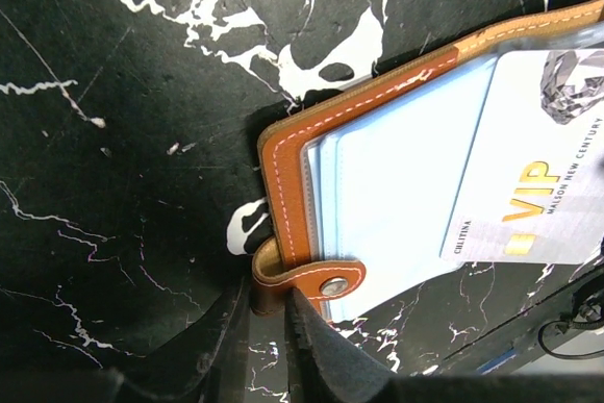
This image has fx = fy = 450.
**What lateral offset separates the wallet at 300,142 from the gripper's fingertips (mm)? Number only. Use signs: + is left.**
-9

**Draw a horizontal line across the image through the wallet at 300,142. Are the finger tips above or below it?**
below

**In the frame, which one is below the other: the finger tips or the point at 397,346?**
the point at 397,346

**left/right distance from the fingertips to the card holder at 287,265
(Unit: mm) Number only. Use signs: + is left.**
-7

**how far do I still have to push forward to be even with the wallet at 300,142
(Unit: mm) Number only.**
6

